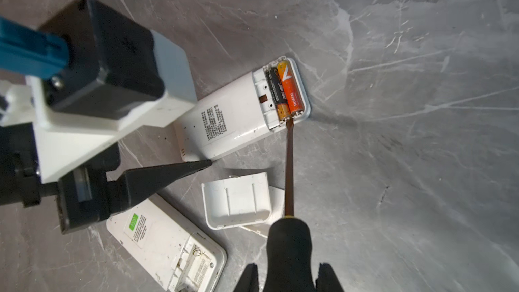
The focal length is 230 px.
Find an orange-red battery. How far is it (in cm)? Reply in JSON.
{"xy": [285, 69], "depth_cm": 18.9}
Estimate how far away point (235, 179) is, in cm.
19.8
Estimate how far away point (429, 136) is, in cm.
15.7
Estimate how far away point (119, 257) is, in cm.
25.2
